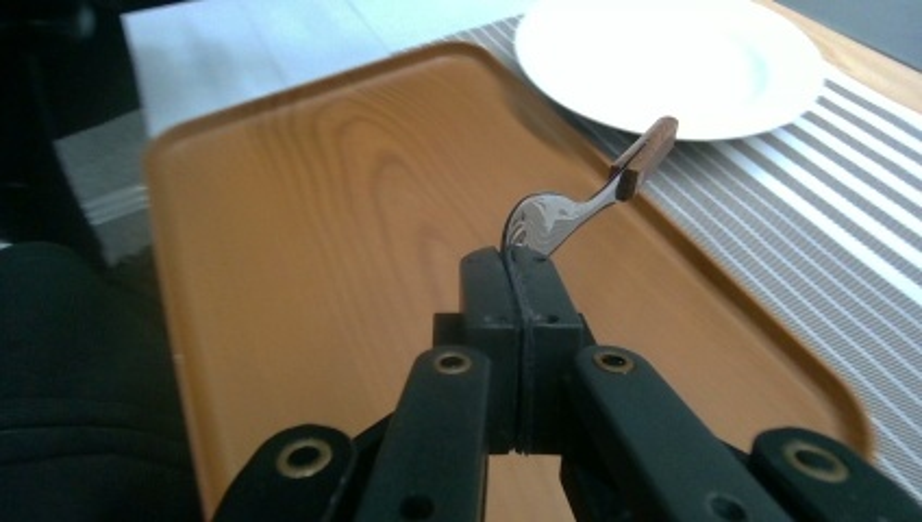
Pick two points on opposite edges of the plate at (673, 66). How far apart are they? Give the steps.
True size ≈ 20.9 cm
Opposite edges: (525, 70), (825, 70)
Apparent size = 825 − 525 = 300 px
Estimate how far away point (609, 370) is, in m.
0.070
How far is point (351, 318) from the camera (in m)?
0.247
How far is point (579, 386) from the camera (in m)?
0.069
